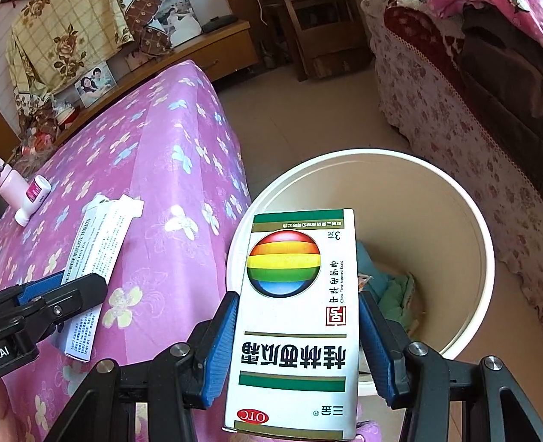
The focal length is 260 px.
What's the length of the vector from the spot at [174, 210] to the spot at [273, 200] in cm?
13
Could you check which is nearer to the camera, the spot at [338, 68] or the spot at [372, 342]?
spot at [372, 342]
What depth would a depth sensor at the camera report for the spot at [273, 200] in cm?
31
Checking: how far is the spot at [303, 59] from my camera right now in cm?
113
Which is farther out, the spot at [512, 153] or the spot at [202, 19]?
spot at [202, 19]
